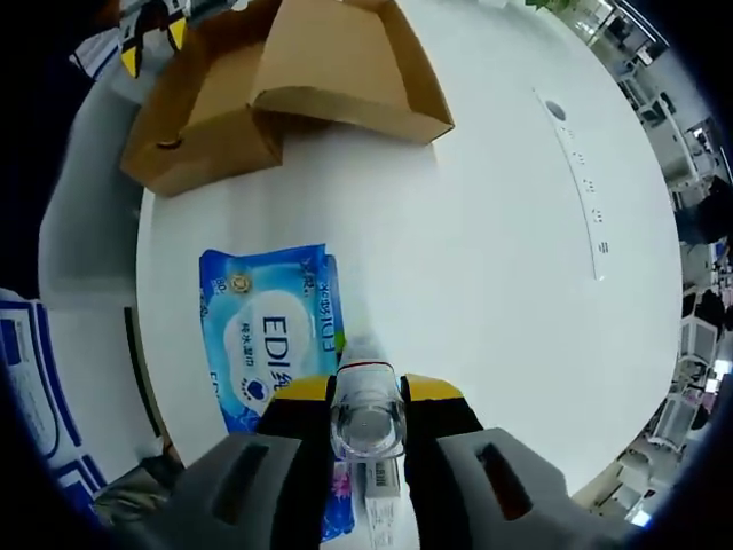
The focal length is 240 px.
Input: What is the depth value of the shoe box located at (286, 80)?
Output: Approx. 134 millimetres.
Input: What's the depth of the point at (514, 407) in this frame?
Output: Approx. 188 millimetres.
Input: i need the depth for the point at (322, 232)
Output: Approx. 201 millimetres.
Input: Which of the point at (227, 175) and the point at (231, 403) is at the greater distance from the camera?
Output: The point at (227, 175).
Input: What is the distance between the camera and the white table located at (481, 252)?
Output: Approx. 200 millimetres.
